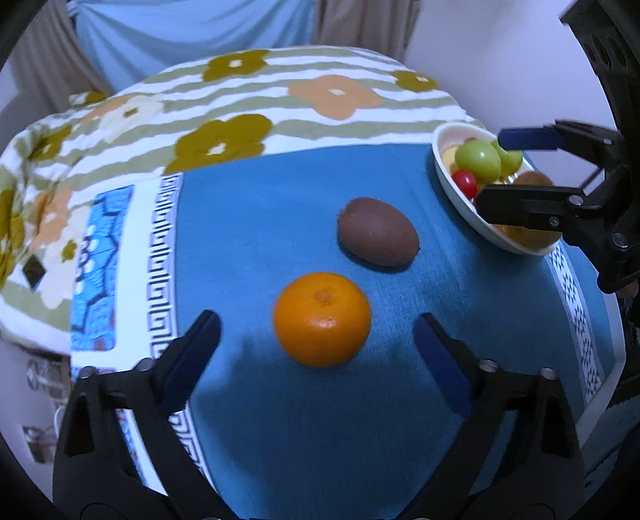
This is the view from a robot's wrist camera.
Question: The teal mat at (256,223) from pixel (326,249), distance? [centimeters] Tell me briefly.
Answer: Close to 6.3 cm.

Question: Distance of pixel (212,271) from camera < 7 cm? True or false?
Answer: False.

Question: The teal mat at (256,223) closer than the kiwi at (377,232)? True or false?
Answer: False.

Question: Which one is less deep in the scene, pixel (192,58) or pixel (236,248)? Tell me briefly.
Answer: Pixel (236,248), it seems.

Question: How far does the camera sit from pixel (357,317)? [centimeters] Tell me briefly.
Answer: 13.1 cm, roughly.

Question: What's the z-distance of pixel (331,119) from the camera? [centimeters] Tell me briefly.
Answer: About 59.4 cm.

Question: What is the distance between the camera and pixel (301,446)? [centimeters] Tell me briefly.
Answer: 12.2 cm, roughly.

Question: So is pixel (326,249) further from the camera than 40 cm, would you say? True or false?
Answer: False.

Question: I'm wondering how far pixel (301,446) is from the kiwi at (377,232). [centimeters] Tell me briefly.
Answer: ~15.8 cm

